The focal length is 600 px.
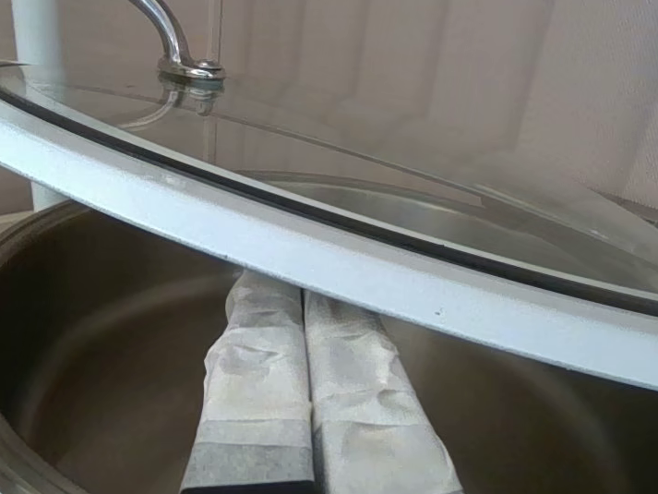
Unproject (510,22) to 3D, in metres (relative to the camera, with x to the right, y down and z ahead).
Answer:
(0.119, -0.150, 0.423)

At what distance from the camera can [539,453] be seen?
0.967 feet

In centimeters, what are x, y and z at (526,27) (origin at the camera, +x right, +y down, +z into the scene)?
(12.7, -14.4, 41.5)

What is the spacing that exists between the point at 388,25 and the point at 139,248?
28.1 centimetres

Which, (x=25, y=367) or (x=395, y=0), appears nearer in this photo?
(x=25, y=367)

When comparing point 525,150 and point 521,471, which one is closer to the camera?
point 521,471

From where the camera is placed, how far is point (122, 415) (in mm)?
313

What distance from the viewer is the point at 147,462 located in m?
0.293

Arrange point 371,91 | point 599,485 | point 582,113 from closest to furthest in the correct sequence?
1. point 599,485
2. point 582,113
3. point 371,91

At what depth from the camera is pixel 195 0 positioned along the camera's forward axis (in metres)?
0.638

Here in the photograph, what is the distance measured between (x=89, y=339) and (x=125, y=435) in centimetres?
6.2

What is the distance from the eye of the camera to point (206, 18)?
654mm

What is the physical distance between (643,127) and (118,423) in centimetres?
34.4

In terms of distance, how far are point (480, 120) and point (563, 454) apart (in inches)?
9.76

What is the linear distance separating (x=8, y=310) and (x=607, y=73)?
0.363 m

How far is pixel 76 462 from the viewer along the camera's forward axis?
272 mm

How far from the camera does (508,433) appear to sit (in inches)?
12.07

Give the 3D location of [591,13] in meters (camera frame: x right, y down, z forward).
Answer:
(0.155, -0.139, 0.384)

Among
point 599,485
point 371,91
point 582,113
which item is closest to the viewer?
point 599,485

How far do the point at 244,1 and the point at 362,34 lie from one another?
18.2 centimetres

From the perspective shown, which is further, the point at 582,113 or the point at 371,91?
the point at 371,91

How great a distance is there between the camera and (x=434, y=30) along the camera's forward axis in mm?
467

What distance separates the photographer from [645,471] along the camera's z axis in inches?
9.81
